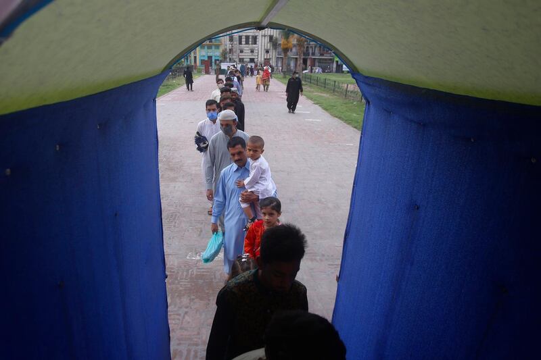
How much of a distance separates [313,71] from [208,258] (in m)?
74.3

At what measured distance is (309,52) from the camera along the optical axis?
79812 mm

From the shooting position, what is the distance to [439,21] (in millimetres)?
1460

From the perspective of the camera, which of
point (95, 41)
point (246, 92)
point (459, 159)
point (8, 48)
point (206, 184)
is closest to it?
point (8, 48)

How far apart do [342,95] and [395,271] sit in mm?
26594

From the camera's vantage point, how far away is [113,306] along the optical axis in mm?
2021

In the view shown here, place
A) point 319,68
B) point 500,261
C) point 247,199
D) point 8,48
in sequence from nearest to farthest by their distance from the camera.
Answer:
point 8,48, point 500,261, point 247,199, point 319,68

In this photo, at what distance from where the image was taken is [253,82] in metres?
40.0

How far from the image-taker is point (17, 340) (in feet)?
3.92

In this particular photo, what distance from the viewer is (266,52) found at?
79.9 m

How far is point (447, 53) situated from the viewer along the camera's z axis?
1.64 meters

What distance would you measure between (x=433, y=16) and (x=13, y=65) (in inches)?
53.6

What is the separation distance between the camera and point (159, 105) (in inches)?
822

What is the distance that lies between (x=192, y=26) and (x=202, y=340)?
3103 mm

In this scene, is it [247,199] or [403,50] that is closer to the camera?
[403,50]

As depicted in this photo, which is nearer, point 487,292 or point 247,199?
point 487,292

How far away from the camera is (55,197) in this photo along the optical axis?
144 centimetres

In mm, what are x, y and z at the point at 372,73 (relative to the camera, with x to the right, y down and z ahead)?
(758, -791, 2959)

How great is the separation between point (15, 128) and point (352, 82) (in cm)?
3989

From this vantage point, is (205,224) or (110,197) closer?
(110,197)

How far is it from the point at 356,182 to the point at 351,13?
5.79ft

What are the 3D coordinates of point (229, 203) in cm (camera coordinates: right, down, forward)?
(-43, 25, 416)

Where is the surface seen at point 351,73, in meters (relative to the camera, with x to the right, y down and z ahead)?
(0.69, -0.92, 3.40)
